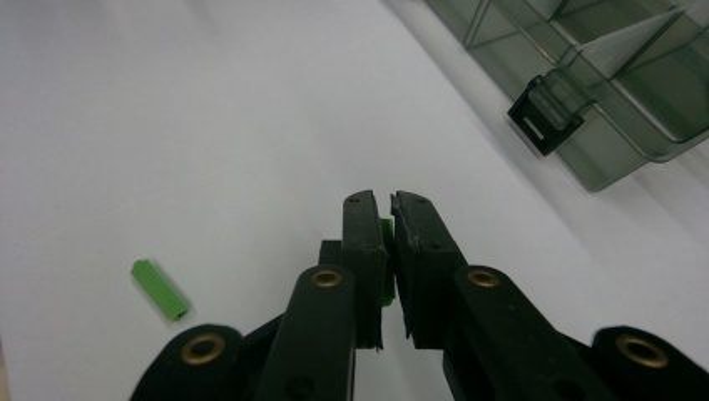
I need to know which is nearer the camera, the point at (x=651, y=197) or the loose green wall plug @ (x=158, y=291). the loose green wall plug @ (x=158, y=291)
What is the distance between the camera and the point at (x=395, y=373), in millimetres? about 123 millimetres
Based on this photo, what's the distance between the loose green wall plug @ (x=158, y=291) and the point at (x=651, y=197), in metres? about 0.207 metres
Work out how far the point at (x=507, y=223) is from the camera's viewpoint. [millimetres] about 151 millimetres
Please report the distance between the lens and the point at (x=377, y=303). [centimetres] about 7.5 centimetres
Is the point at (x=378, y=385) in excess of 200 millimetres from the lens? no
